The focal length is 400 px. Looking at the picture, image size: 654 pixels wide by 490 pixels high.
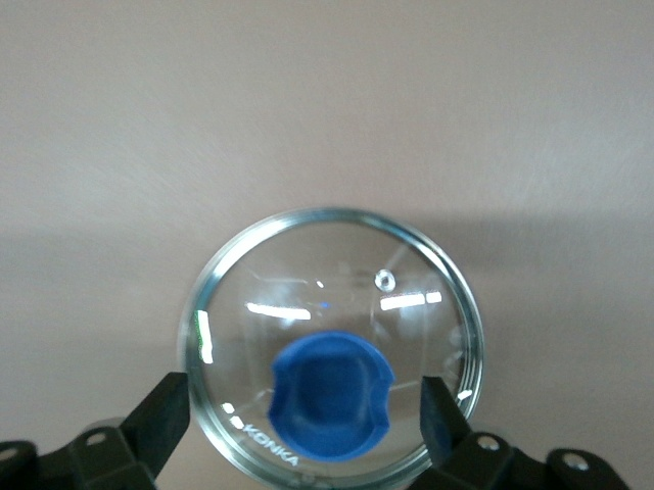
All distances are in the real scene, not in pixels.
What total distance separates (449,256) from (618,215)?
101 millimetres

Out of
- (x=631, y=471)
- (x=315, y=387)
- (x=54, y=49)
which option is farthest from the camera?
(x=631, y=471)

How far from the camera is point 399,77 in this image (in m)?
0.220

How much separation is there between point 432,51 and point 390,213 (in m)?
0.093

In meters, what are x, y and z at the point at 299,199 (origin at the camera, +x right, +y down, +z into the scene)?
(-0.017, -0.028, 0.225)

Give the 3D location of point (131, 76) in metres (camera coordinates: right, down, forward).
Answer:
(-0.111, -0.097, 0.219)

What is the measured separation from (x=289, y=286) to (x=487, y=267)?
0.379 feet

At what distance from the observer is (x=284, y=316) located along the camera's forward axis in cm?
23.0

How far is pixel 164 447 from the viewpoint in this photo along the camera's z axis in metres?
0.128

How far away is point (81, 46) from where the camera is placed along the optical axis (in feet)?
0.712

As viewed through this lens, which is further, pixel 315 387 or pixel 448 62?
pixel 448 62

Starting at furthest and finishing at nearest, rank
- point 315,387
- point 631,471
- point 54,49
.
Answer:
point 631,471, point 54,49, point 315,387

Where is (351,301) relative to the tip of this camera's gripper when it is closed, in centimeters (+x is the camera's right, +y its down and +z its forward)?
(2.2, -3.2, 6.5)

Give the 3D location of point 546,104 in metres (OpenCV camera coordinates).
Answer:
(0.122, -0.082, 0.222)

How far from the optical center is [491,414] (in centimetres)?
23.7

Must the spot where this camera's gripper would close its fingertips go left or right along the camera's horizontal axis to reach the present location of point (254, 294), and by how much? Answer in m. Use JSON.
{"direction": "left", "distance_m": 0.033}

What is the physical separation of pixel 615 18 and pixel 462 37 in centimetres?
8.5

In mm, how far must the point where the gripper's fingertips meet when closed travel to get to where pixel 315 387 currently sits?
10

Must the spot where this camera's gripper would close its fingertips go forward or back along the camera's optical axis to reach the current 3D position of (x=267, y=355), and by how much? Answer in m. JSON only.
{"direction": "forward", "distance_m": 0.068}

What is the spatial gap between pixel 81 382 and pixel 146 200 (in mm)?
116

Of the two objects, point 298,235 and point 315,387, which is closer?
point 315,387

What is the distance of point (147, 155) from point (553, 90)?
9.12 inches

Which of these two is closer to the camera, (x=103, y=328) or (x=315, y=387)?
(x=315, y=387)

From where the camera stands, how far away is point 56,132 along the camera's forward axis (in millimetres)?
221

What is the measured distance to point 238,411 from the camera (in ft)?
0.773

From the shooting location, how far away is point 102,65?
8.58 inches

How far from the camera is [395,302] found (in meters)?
0.229
